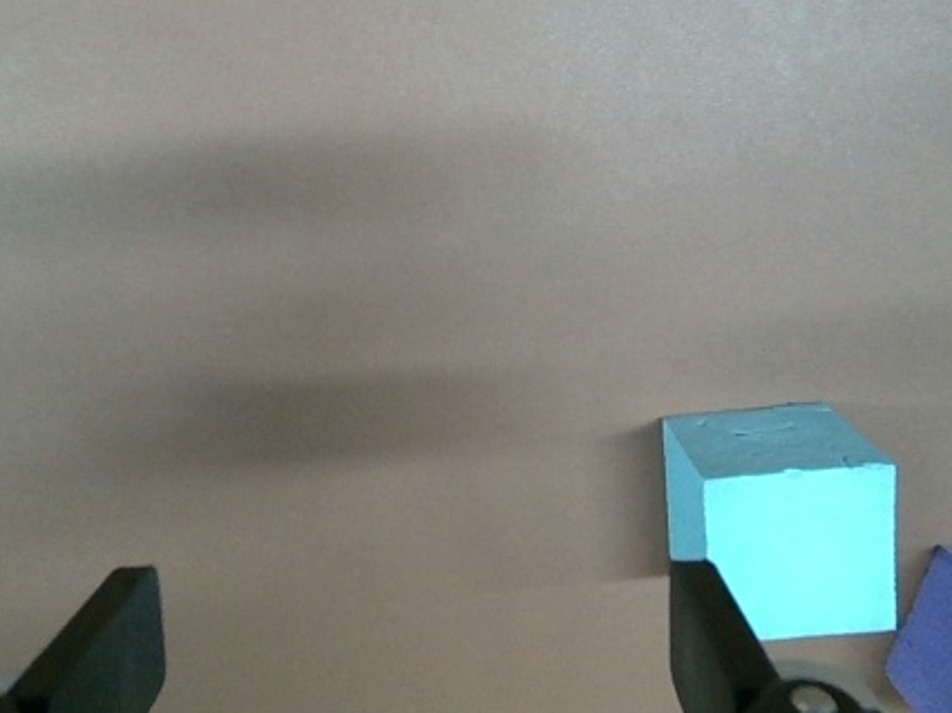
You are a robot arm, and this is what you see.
From the camera's perspective, should a hand pushing the light blue block at x=781, y=517 sideways away from the gripper start on its left or right side? Answer: left
To slide the light blue block at x=781, y=517 away from the centre of the photo, which side of it should I push, right or left? Answer: left
